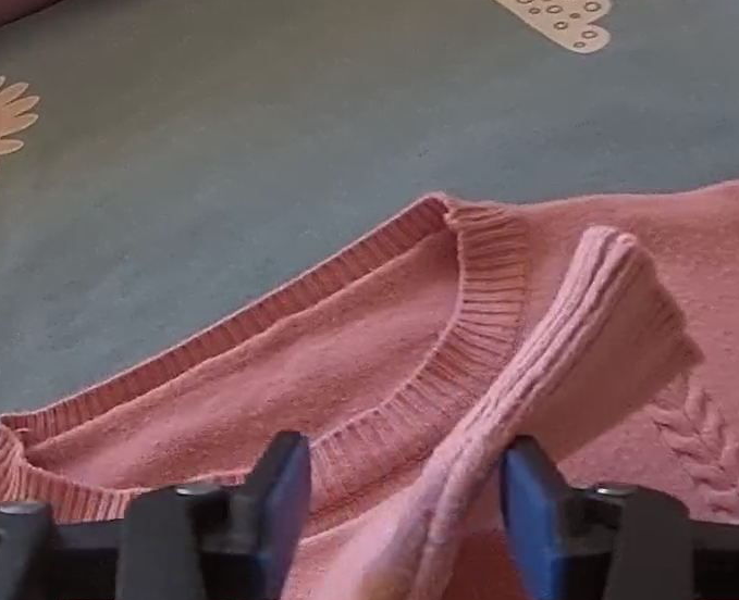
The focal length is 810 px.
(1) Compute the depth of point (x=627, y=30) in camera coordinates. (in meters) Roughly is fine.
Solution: 0.40 m
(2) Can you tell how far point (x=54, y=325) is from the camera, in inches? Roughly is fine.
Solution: 13 in
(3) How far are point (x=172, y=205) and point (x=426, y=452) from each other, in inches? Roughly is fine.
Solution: 8 in
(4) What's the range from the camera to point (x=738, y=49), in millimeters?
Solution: 371 mm
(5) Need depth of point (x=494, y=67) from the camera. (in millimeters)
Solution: 400 mm
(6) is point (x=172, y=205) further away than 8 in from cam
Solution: Yes
